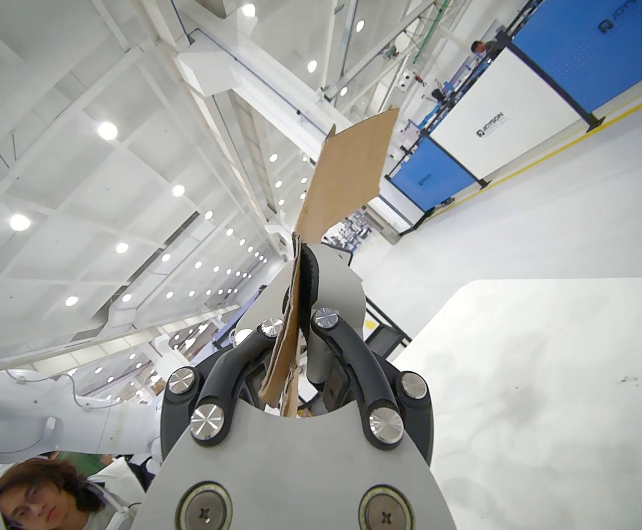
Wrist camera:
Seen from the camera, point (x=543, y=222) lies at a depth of one hundred fifty-five centimetres.
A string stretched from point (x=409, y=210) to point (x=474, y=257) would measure two hundred sixteen centimetres.
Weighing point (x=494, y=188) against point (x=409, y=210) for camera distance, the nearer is point (x=494, y=188).
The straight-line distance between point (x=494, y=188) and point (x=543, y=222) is one hundred fifty-one centimetres.
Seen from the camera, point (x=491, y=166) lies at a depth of two hundred eighty-seven centimetres.
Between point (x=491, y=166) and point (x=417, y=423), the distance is three hundred ninety centimetres.
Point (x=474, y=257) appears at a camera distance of two hundred two centimetres.
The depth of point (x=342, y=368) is eight centimetres.
